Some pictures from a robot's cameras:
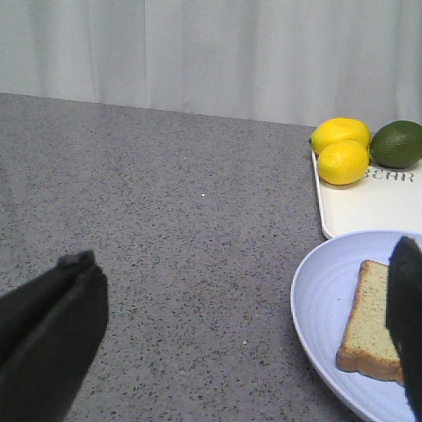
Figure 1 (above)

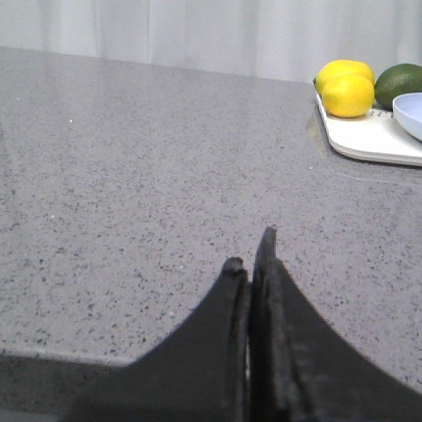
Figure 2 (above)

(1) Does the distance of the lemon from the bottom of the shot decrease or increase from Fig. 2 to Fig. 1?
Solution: Decrease.
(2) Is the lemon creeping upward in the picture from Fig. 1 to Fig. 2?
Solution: Yes.
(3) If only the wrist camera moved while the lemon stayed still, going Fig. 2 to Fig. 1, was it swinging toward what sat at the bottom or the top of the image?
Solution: The top.
